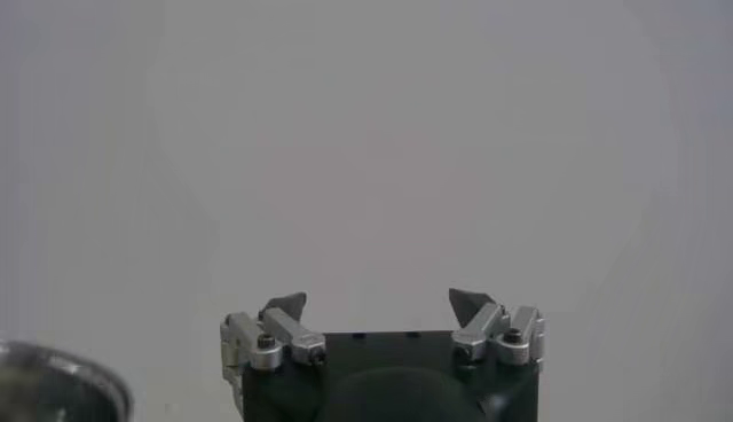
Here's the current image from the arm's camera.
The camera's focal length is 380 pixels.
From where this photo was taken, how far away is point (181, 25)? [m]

0.423 meters, roughly.

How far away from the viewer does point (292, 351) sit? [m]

0.146 meters from the camera.

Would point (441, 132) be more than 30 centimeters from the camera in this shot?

Yes.

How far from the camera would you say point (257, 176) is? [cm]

About 42.3 centimeters from the camera.

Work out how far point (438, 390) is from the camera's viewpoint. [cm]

Maybe 12.1 centimeters.

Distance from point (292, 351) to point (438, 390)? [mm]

It comes to 58 millimeters.

